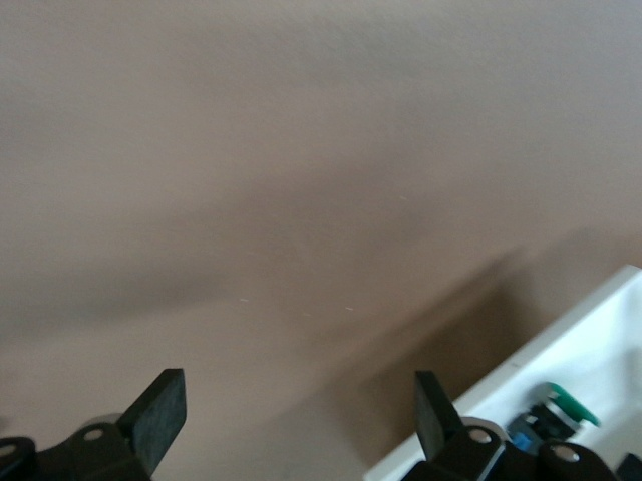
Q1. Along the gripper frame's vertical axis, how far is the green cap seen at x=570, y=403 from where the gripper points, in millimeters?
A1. down by 78

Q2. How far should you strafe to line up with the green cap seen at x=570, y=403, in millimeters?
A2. right by 208

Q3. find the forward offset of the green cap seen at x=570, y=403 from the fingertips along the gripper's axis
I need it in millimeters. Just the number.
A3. 140

